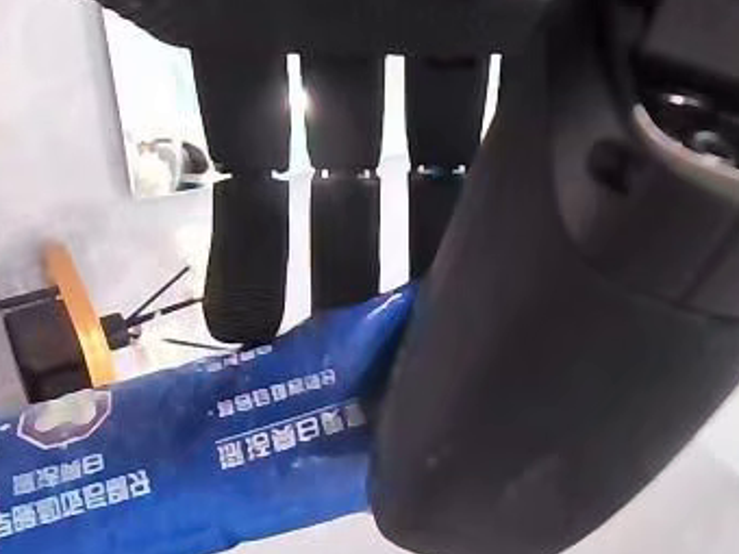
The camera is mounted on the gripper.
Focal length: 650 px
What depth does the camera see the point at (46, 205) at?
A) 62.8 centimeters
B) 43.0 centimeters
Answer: B
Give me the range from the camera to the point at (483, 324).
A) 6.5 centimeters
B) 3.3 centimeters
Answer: A
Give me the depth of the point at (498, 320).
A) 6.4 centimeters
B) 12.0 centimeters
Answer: A
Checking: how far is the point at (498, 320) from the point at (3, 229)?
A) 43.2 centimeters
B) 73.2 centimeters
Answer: A
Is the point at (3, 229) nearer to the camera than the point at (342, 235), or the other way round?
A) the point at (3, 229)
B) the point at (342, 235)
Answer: B
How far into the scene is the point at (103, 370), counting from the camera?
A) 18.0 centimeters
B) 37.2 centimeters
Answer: B
